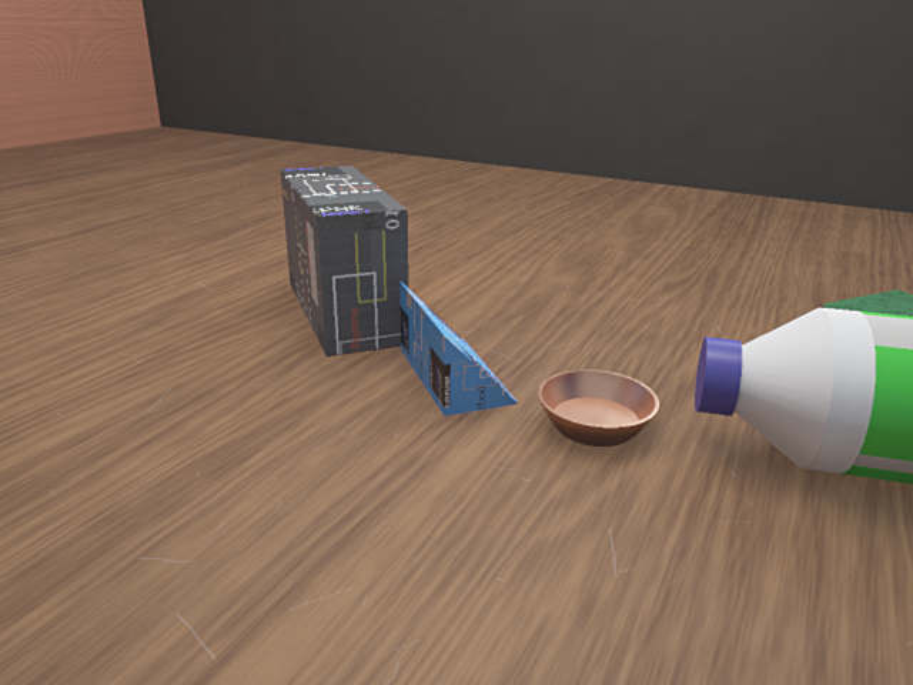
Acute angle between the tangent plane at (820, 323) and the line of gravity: 55 deg
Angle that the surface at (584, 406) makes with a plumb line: 90 deg
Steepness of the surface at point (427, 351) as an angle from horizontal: 90 deg
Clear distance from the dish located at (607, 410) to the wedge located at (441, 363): 1.6 centimetres
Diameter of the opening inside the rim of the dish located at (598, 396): 4.8 centimetres
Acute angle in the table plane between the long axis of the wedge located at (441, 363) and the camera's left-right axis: 71 deg
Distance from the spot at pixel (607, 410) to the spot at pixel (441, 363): 7.5 centimetres
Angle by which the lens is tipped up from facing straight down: 66 deg
